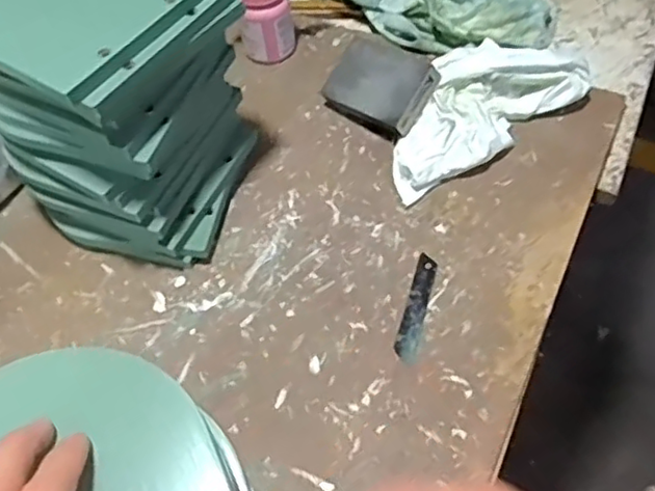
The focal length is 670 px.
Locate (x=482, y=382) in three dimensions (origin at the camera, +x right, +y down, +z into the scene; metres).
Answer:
(0.120, 0.106, 0.513)

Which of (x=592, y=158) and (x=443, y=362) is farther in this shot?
(x=592, y=158)

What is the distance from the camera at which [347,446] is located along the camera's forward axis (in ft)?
1.611

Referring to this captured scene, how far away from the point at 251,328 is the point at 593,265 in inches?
44.76

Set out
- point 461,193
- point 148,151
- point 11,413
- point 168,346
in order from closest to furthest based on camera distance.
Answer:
point 11,413 → point 148,151 → point 168,346 → point 461,193

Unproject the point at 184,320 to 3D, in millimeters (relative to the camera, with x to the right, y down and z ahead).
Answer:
(-121, 63, 564)

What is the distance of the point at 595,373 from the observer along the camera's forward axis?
1.421 meters

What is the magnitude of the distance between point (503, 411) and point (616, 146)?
310 mm

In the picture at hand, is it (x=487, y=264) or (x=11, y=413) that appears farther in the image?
(x=487, y=264)

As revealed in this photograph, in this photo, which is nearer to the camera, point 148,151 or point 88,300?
point 148,151

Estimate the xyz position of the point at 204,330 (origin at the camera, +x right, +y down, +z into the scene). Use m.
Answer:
(-0.103, 0.071, 0.557)

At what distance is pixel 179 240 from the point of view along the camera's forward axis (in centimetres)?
57.3

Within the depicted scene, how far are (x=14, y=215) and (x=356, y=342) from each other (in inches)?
14.02

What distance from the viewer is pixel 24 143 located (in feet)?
1.714

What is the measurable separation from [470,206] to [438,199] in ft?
0.098

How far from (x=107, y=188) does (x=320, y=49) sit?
1.138ft

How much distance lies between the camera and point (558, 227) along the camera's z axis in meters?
0.587

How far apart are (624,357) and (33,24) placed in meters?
1.324

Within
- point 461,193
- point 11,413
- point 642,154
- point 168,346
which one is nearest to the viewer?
point 11,413

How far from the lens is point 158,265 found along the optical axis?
600 mm

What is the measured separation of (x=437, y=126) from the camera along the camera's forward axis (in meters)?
0.642

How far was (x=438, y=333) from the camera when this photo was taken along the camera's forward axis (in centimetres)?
53.9

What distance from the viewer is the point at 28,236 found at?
0.622 m
